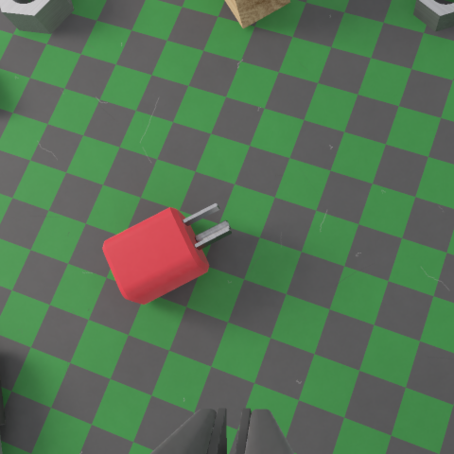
> Report the distance point x=299, y=430 lies ahead of the fingertips along the gripper's heading. Use centimetres.
11.7
> In this wrist-cam shot, is point x=299, y=430 right of the fingers? Return a boolean.
true
> Would the gripper still be short of the plug near x=161, y=253 after advancing 5 centimetres in the direction it points? Return a boolean.
true
> Is point x=300, y=136 on the gripper's line, within 3 centimetres? Return a boolean.
false
> Distance, please: fingertips to point x=58, y=63. Use centimetres.
25.1
